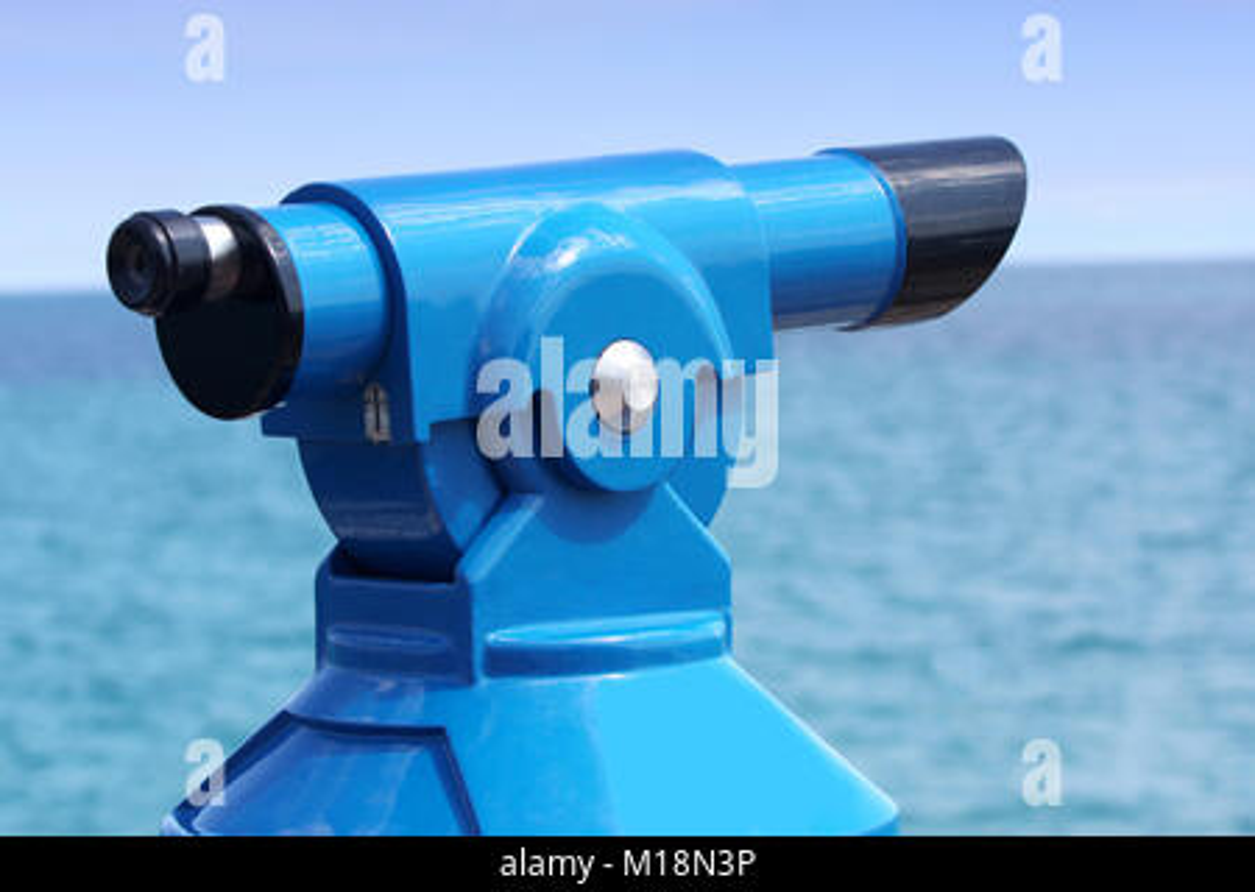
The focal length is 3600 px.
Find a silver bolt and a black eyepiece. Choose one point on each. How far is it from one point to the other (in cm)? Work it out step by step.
Silver bolt: pixel (623, 386), depth ≈ 212.0 cm
Black eyepiece: pixel (157, 263), depth ≈ 203.5 cm
Difference in the image plane ≈ 27.2 cm
Depth difference = 212.0 − 203.5 = 8.5 cm
Distance = √(difference in the image plane² + depth difference²) = √(27.2² + 8.5²) = 28.5 cm
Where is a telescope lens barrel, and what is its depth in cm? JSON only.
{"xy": [885, 229], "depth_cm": 234.8}
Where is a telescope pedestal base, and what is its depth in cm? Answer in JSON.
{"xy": [539, 762], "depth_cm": 209.3}
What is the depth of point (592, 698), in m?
2.124
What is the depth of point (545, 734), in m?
2.103
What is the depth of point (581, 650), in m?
2.131
